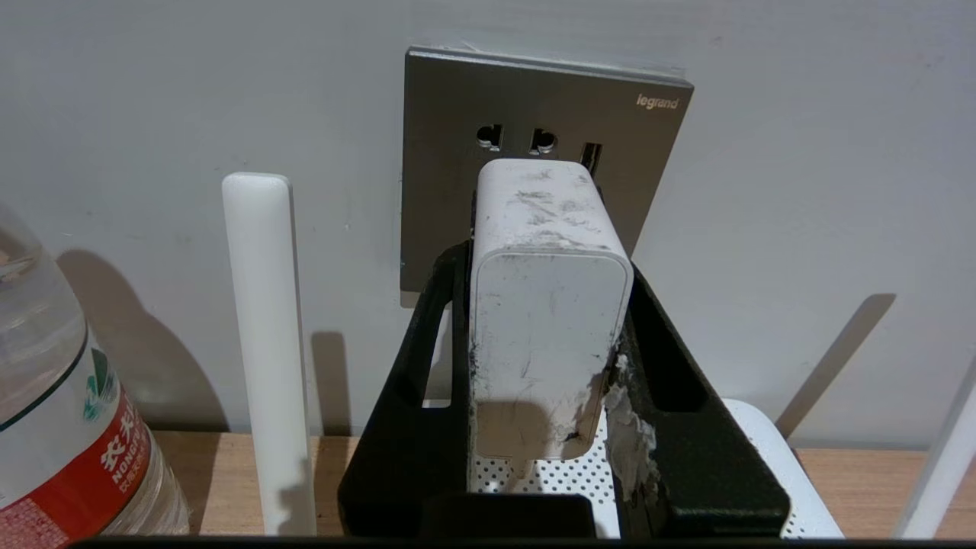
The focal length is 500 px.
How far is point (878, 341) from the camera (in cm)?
23.3
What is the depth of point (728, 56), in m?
0.150
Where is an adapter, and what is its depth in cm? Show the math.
Location: (547, 306)
Opposite edges: (469, 322), (622, 327)
Apparent span = √((622 − 469)² + (327 − 322)²) = 153 px
Actual span ≈ 3.0 cm
Distance = focal length × actual span / apparent span = 500 × 3.0 / 153 = 9.8 cm
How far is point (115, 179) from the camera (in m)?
0.169
